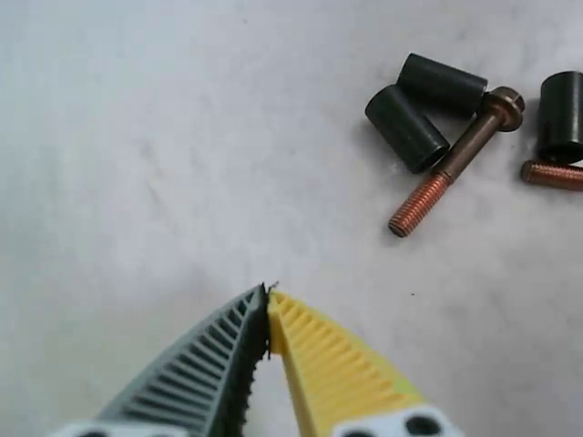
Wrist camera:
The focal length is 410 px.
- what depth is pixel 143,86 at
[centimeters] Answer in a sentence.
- Pixel 143,86 has a depth from the camera of 19.8 cm.
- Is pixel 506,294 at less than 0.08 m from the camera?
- No
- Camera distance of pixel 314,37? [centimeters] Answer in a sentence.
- The z-distance from the camera to pixel 314,37 is 19.6 cm.
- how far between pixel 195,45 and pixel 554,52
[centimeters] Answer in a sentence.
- A string stretched from pixel 195,45 to pixel 554,52 would measure 16.5 cm.
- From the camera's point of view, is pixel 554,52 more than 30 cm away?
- No
